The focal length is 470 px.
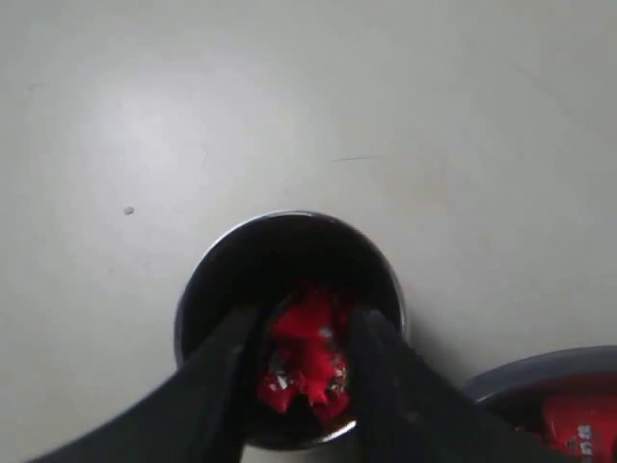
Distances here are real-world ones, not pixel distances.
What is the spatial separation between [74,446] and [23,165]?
0.238 m

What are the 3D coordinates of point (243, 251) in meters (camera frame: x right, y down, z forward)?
(-0.021, 0.013, 0.156)

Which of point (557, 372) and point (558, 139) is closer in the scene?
point (557, 372)

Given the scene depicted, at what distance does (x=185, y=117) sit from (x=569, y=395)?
212mm

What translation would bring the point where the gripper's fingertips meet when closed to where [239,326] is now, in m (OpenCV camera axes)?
(-0.014, -0.007, -0.019)

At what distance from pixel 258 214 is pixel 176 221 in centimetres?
4.1

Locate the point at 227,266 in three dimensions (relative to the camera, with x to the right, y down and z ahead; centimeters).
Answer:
(-2.6, 1.8, 15.5)

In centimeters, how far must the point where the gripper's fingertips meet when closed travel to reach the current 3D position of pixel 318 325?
4.3

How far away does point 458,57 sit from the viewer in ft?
0.792

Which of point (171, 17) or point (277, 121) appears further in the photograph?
point (171, 17)

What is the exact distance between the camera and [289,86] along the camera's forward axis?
0.821ft

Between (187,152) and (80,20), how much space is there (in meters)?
0.118

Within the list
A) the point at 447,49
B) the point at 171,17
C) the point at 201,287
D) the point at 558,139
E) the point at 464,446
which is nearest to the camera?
the point at 464,446

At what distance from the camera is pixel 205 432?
0.065 meters

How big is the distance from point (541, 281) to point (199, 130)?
177 mm

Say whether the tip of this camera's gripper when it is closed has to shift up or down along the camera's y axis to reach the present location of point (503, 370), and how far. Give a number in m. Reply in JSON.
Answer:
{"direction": "down", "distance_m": 0.021}

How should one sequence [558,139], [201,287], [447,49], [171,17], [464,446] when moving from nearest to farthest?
[464,446], [201,287], [558,139], [447,49], [171,17]

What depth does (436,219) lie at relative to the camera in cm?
21.6

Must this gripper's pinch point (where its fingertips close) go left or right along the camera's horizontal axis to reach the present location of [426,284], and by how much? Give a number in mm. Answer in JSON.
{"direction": "right", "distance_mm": 53}

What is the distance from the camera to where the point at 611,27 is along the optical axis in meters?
0.234

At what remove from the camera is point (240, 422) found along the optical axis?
3.70 inches

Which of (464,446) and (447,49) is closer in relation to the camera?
(464,446)

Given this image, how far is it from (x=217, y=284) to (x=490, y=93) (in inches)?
6.42

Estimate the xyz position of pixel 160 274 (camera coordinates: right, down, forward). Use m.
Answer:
(-0.069, 0.030, 0.226)

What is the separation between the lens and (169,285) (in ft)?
0.734

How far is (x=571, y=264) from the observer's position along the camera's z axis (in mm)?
202

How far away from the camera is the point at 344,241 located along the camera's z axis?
5.82 inches
